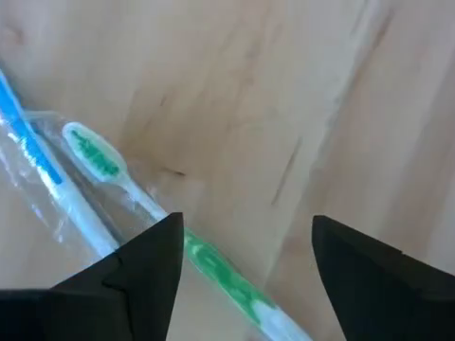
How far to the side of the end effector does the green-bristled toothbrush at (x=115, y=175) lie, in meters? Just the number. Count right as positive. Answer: -0.058
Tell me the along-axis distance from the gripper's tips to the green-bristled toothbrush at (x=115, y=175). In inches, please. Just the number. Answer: 1.3
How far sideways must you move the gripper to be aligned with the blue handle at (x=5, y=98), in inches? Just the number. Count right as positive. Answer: -3.9
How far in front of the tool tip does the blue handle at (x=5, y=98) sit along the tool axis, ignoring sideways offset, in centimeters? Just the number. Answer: 3.1
